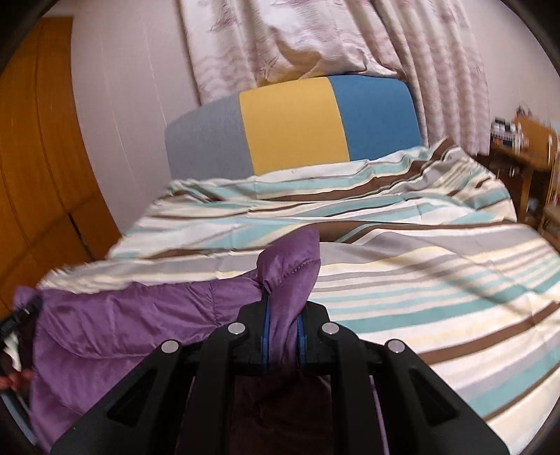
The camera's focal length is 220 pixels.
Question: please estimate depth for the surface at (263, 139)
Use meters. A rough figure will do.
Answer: 0.78 m

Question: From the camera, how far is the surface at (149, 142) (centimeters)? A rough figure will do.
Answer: 110 cm

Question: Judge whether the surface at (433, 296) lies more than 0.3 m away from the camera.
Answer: no

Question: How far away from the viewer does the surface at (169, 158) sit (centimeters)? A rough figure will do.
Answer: 84 cm

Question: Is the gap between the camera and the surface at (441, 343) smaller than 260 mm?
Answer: yes

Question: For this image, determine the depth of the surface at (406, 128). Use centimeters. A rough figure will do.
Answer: 74 cm

